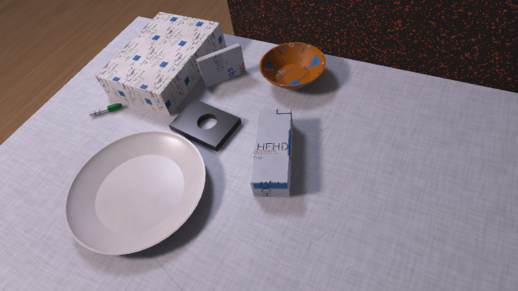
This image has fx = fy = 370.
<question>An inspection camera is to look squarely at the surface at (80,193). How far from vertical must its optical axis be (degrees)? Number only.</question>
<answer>27</answer>
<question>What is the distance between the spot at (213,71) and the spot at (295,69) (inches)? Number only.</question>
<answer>4.9</answer>
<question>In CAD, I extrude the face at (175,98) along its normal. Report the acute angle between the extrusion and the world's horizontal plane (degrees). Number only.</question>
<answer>0</answer>
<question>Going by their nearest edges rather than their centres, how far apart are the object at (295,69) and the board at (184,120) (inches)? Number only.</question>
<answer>2.6</answer>
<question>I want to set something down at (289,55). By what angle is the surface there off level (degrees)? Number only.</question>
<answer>50</answer>
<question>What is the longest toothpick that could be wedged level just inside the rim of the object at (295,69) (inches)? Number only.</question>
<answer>3.6</answer>
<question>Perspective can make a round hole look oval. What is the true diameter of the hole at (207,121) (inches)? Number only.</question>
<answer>1.1</answer>
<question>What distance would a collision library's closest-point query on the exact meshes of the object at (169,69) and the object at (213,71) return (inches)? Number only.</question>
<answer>0.6</answer>
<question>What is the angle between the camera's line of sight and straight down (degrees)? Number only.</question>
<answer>38</answer>
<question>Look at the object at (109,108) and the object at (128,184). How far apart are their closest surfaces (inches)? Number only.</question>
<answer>3.0</answer>
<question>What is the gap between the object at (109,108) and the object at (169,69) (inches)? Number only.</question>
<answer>0.3</answer>
